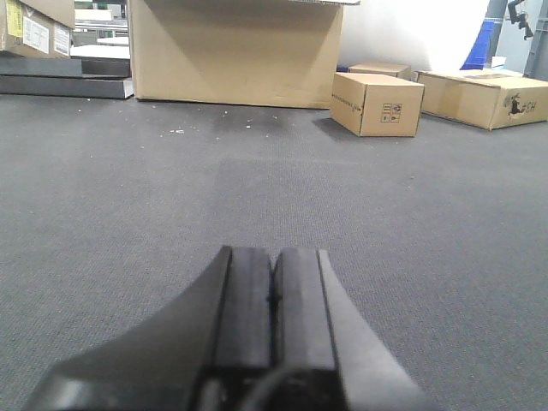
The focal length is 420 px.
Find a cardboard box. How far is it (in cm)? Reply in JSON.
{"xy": [373, 104], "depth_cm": 73.9}
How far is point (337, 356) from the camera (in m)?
0.074
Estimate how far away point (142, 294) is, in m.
0.323
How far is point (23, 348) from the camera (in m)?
0.269
